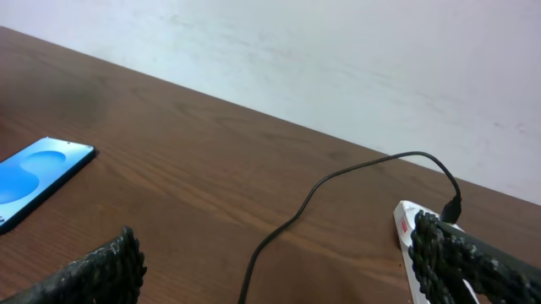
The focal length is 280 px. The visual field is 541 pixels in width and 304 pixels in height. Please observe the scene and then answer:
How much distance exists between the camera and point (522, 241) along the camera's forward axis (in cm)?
44.2

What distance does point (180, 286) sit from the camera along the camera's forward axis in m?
0.249

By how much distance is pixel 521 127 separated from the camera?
0.514 meters

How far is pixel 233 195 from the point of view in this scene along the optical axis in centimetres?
37.3

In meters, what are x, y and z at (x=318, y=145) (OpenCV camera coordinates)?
(0.103, -0.011, 0.563)

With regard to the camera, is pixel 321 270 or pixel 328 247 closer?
pixel 321 270

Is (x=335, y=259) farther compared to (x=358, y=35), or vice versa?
(x=358, y=35)

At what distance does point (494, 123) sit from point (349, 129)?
269 millimetres

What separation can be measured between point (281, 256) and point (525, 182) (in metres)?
0.568

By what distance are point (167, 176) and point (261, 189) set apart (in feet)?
0.432

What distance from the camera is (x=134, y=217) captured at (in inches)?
11.93

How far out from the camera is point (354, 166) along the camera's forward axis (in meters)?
0.519

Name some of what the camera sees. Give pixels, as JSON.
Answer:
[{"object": "black cable", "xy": [336, 174]}]

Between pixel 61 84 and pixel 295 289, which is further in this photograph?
pixel 61 84

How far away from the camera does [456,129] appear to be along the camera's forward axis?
54.5 cm

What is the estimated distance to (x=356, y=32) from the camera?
0.518 metres

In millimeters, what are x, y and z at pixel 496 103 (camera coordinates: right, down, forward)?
(428, -89, 509)

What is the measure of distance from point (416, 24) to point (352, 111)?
0.191m
